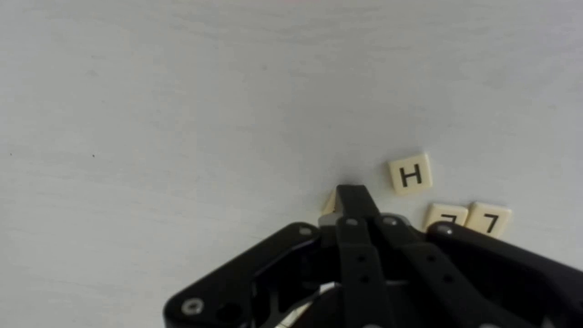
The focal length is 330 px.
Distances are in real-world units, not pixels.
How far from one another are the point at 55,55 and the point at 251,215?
0.396 feet

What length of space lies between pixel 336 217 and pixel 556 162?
4.27 inches

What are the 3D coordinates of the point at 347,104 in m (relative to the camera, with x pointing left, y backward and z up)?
(-0.025, -0.155, 0.029)

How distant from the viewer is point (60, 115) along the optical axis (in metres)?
0.167

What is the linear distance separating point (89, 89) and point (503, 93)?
0.191m

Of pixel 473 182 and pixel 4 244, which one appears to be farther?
pixel 4 244

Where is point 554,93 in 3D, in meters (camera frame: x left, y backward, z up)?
(-0.114, -0.146, 0.032)

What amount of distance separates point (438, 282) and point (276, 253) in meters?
0.048

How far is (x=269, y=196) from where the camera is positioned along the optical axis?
17.9 centimetres

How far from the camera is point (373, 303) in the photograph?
77mm

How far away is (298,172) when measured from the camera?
0.172 metres

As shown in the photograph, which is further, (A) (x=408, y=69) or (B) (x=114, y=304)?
(B) (x=114, y=304)

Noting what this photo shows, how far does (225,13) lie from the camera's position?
0.463 ft

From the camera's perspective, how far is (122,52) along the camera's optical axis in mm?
151

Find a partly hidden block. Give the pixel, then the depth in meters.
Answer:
[329, 204], 0.178 meters

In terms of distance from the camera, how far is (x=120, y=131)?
0.169 m

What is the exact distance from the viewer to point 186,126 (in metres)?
0.165
